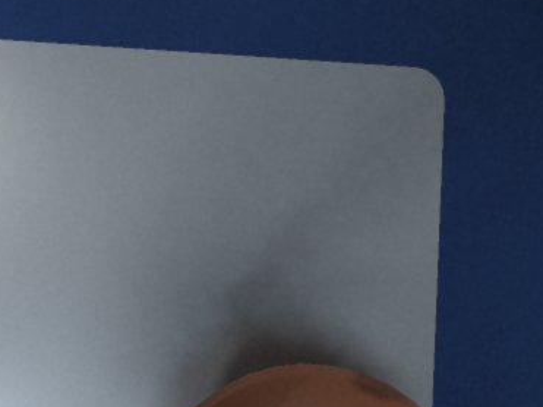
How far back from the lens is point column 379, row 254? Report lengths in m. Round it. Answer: 0.20m
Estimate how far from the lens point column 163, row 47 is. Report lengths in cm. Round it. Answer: 19cm
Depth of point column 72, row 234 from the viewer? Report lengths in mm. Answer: 186mm
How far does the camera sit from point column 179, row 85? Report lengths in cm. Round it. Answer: 19cm
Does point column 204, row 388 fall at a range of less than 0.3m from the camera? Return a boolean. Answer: true
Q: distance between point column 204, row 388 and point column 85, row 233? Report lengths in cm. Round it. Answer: 7cm
